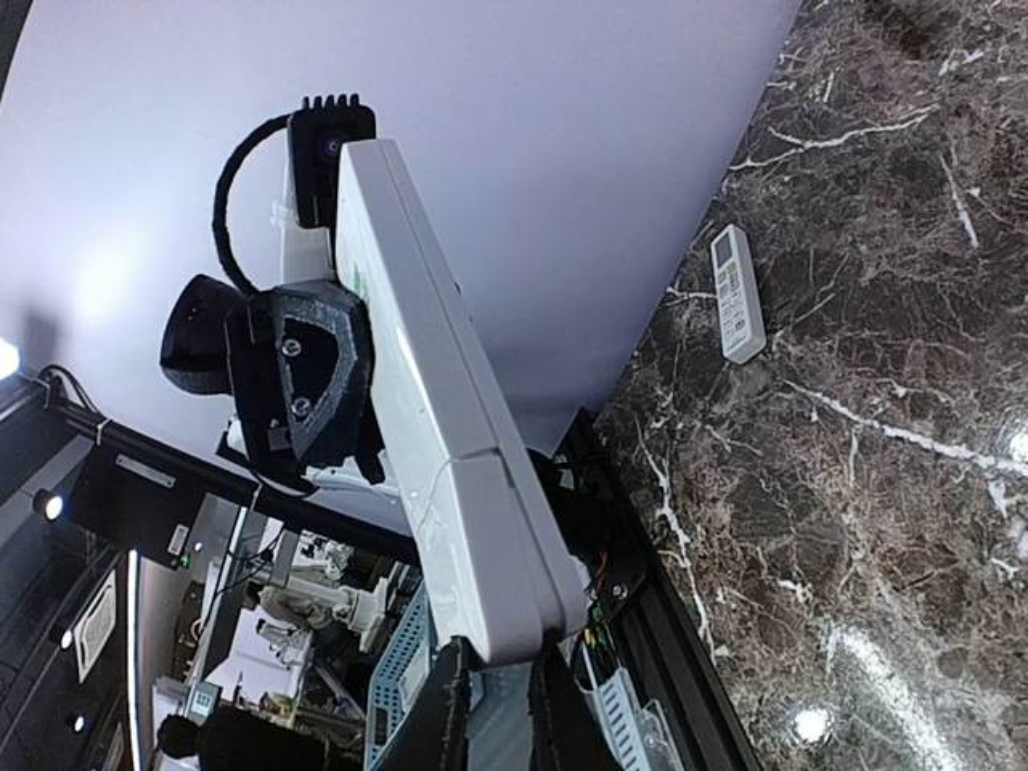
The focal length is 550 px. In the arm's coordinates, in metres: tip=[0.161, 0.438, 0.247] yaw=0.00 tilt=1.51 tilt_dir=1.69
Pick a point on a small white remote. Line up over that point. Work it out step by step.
Small white remote: pixel (744, 341)
Spot straight below the gripper: (979, 699)
Error right in the picture ≈ -0.004 m
Error up in the picture ≈ 0.313 m
Picture right, in the arm's axes = (cos(yaw), sin(yaw)) = (cos(0.00), sin(0.00)) = (1.000, 0.000)
Picture up, in the arm's axes = (-sin(yaw), cos(yaw)) = (0.000, 1.000)
Move = error right · picture right + error up · picture up = -0.004 · (1.000, 0.000) + 0.313 · (0.000, 1.000) = (-0.004, 0.313) m
Target = tip + move = (0.161, 0.438) + (-0.004, 0.313) = (0.157, 0.751) m
Length of the move = √((-0.004)² + 0.313²) = 0.313 m
Already lined up (within 0.02 m)? 0.313 ≥ 0.02, so no
